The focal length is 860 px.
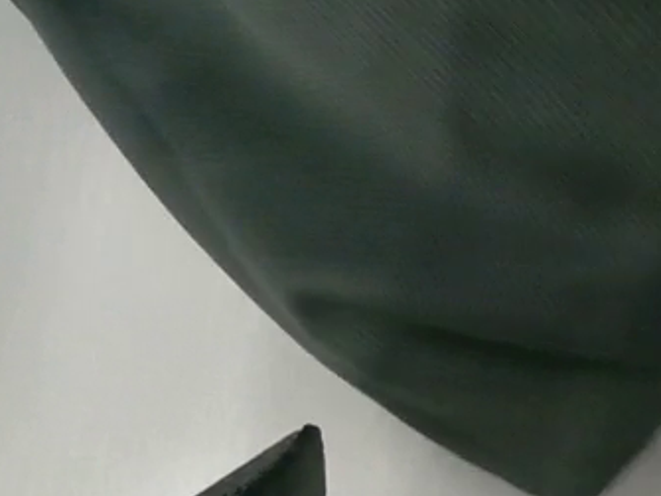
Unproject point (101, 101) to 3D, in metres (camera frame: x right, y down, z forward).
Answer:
(-0.043, -0.028, 0.183)

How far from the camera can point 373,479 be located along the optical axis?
174 mm

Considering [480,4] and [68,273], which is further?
[68,273]

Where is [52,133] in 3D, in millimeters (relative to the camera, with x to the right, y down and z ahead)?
(-55, -23, 196)

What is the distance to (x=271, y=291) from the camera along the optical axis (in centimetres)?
17.1

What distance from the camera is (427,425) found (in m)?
0.162

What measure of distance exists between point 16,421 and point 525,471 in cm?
12.7

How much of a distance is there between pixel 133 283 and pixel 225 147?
0.040m

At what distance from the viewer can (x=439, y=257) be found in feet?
0.504

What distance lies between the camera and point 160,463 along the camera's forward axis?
201mm

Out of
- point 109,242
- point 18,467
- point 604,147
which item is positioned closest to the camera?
point 604,147

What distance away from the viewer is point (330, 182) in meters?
0.164

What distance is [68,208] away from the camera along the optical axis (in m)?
0.198

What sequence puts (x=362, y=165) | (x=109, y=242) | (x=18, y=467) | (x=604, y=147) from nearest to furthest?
(x=604, y=147) → (x=362, y=165) → (x=109, y=242) → (x=18, y=467)

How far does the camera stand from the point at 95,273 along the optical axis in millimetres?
198

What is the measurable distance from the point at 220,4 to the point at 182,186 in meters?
0.035

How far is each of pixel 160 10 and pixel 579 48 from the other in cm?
8.2

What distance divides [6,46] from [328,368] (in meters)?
0.094

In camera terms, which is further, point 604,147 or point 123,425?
point 123,425

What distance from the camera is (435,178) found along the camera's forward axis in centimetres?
15.3

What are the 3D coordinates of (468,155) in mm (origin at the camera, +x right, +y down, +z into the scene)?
(24, -16, 148)

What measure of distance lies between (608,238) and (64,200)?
0.386 ft

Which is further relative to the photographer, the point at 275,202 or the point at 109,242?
the point at 109,242
